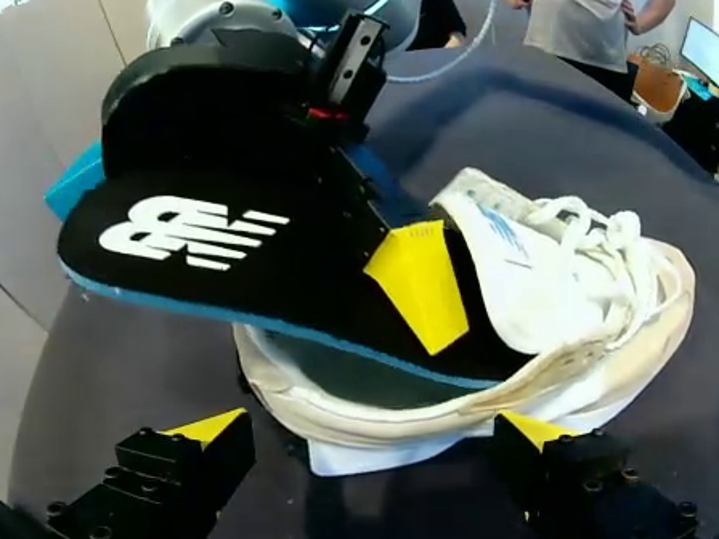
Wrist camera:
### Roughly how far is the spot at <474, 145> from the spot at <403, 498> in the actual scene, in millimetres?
The distance is about 376 mm.

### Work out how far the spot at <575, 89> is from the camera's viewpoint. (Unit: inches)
18.8 in.

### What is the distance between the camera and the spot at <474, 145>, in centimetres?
The depth is 38.0 cm.

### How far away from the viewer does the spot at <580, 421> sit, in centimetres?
Maybe 13.8 cm.

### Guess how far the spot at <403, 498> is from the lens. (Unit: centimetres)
It's about 15.9 cm away.

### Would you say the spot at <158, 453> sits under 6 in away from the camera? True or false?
True

